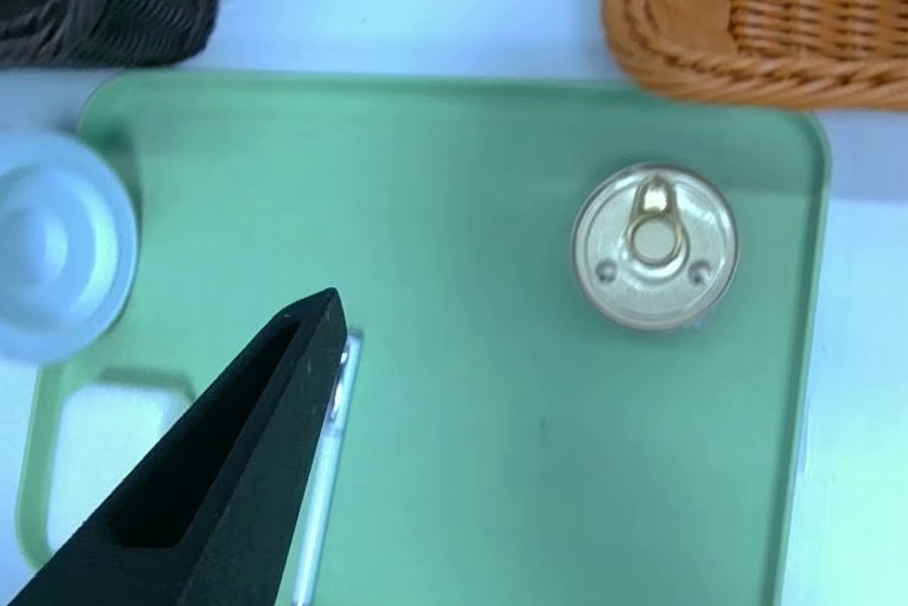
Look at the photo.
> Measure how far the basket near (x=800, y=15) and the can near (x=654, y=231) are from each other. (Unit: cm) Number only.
11.4
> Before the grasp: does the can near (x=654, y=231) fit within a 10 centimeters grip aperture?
yes
